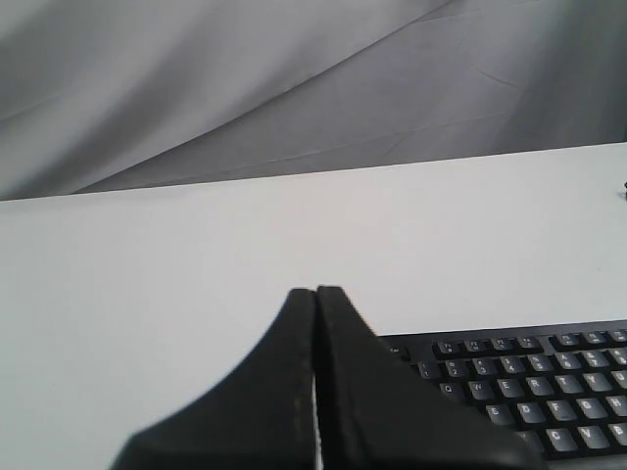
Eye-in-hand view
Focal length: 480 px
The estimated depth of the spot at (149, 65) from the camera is eighty-three centimetres.
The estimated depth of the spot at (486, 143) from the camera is one hundred seven centimetres.
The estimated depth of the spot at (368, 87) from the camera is ninety-six centimetres.
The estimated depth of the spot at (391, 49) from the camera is ninety-three centimetres.
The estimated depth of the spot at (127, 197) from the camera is sixty-one centimetres.
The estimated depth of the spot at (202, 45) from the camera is eighty-four centimetres.
